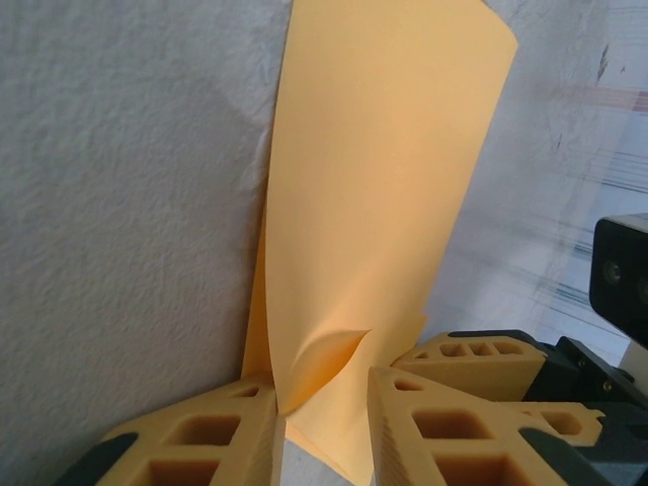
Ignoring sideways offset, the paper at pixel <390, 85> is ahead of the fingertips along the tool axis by 3.1 cm.
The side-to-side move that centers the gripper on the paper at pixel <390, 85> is 1.6 cm right.
